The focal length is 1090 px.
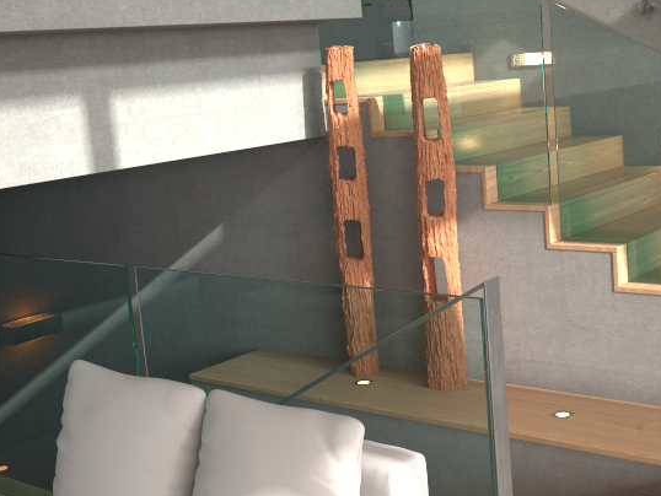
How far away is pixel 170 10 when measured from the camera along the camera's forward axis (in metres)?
4.39

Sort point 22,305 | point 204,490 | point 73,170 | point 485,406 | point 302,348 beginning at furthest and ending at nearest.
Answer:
point 73,170
point 22,305
point 302,348
point 485,406
point 204,490

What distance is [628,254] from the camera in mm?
4694

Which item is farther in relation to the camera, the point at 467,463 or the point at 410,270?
the point at 410,270

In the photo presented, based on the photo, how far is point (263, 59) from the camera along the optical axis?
521cm

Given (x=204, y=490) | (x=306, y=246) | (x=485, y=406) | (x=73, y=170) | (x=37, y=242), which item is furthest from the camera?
(x=37, y=242)

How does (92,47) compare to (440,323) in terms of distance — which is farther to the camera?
(92,47)

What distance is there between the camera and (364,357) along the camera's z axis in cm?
294

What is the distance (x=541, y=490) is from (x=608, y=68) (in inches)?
70.9

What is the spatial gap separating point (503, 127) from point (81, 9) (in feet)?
6.50

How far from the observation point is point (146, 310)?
11.6 feet

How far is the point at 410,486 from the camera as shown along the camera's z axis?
2.29 meters

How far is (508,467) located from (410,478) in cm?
78

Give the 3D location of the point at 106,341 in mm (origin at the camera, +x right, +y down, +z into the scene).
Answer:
(-756, 317, 3703)

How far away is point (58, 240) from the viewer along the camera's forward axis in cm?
732

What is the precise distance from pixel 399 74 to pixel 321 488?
3430 mm

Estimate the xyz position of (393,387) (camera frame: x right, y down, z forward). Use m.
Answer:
(0.17, 0.37, 2.89)

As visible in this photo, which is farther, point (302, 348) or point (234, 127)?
point (234, 127)

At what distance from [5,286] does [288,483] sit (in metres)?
2.18

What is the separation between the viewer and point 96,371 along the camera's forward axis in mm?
2723

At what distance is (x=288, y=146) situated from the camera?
579cm

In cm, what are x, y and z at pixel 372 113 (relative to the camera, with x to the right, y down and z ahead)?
(21, -67, 536)

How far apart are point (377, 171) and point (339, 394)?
252cm
